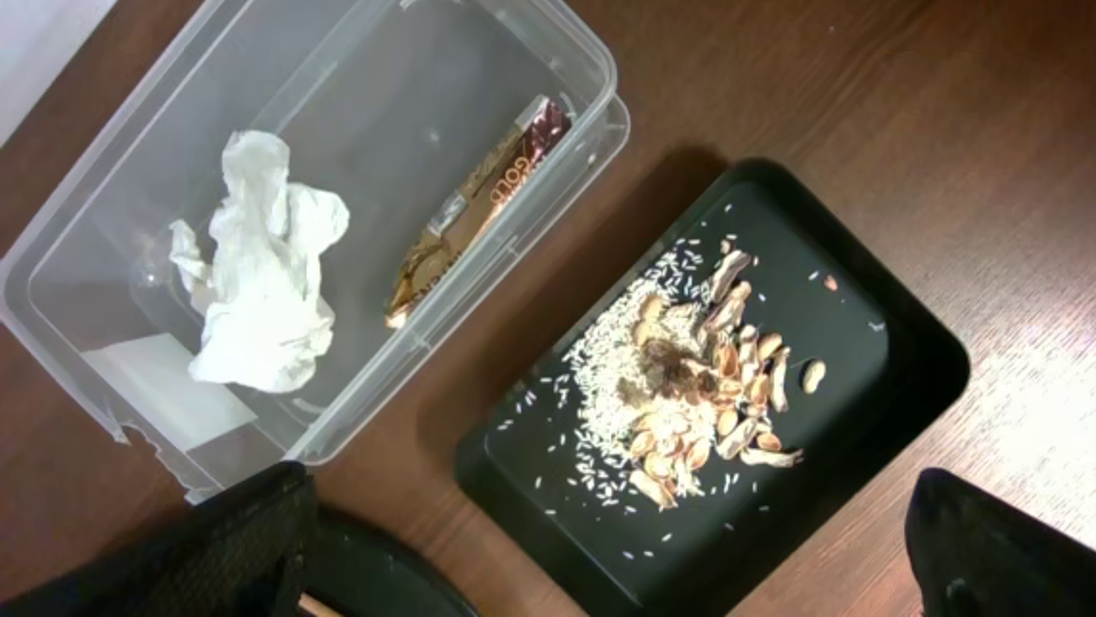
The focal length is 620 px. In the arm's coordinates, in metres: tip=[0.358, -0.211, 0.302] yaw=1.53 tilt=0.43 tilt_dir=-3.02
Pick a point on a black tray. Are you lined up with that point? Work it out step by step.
Black tray: at (863, 326)
Spot straight below the gripper: (643, 321)
Offset right in the picture ≈ 0.139 m
Offset up in the picture ≈ -0.001 m
Picture right, in the arm's axes = (cos(yaw), sin(yaw)) = (cos(1.53), sin(1.53)) = (0.041, 0.999)
Picture up, in the arm's axes = (-sin(yaw), cos(yaw)) = (-0.999, 0.041)
Move = offset right × picture right + offset up × picture up = 0.139 × (0.041, 0.999) + (-0.001) × (-0.999, 0.041) = (0.007, 0.139) m
New position = tip + move = (0.358, -0.211) + (0.007, 0.139) = (0.365, -0.072) m
Length of the move = √(0.007² + 0.139²) = 0.139 m
Lined up (within 0.02 m)? 0.139 ≥ 0.02, so no
